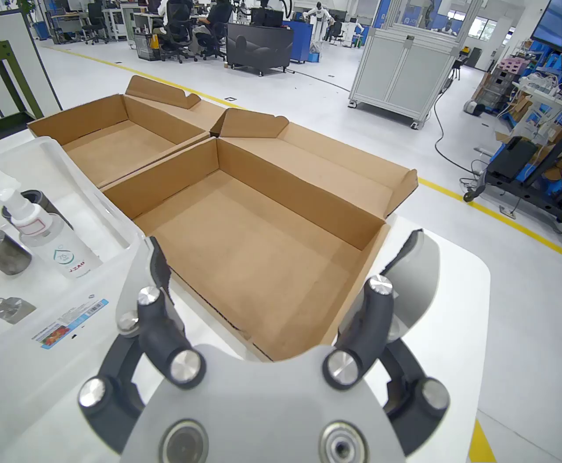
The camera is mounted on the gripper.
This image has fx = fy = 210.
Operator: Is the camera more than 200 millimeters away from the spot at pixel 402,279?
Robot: No
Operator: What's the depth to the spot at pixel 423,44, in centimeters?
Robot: About 196.7 centimeters from the camera.
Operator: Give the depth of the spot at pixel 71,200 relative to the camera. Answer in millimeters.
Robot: It's about 353 millimeters away.
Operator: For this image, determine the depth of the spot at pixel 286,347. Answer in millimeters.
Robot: Estimated at 232 millimeters.
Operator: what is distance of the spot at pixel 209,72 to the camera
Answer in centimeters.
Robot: The spot at pixel 209,72 sits about 320.8 centimeters away.
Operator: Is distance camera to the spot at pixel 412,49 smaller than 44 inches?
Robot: No
